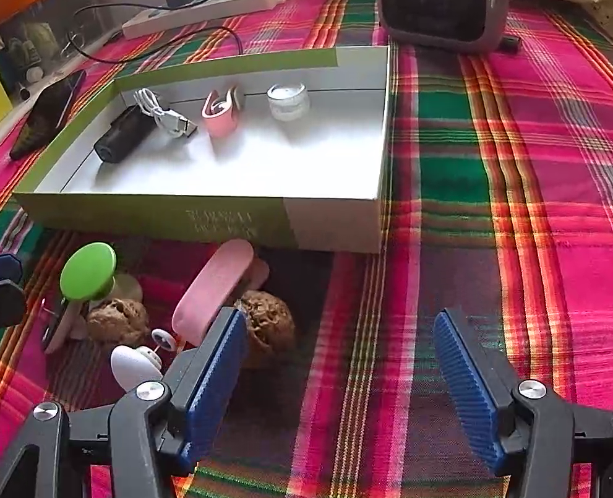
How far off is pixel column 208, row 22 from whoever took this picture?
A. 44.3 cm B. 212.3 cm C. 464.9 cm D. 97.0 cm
A
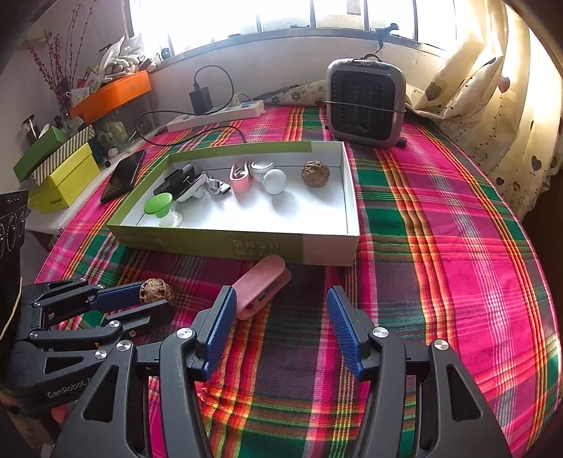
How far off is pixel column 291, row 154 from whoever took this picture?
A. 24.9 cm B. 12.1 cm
A
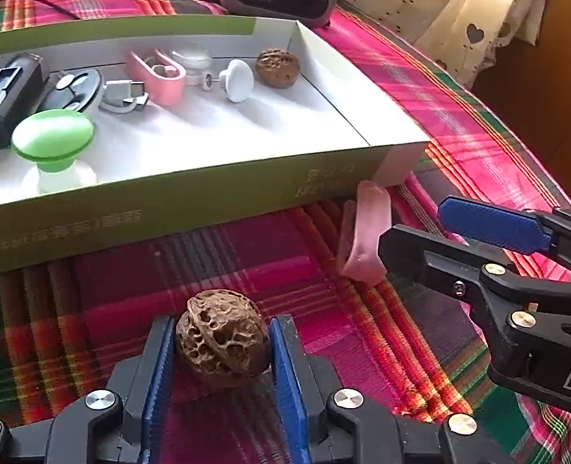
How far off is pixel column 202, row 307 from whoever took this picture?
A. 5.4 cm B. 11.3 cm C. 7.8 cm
B
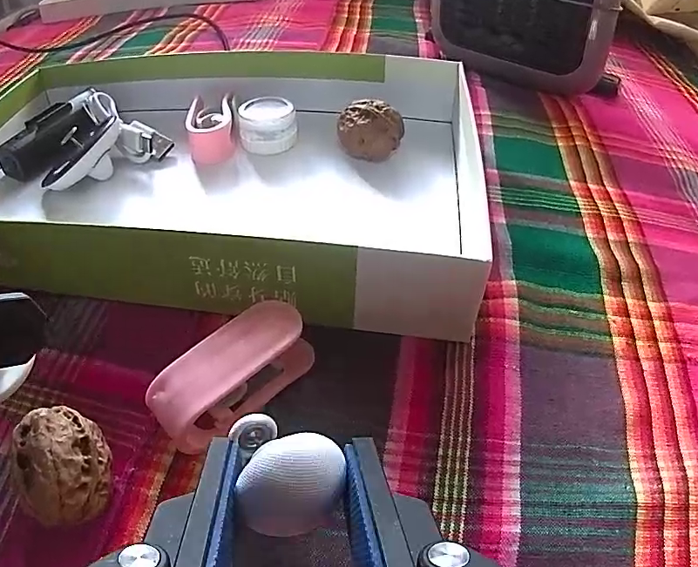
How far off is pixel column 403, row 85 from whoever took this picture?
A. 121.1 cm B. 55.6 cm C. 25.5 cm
C
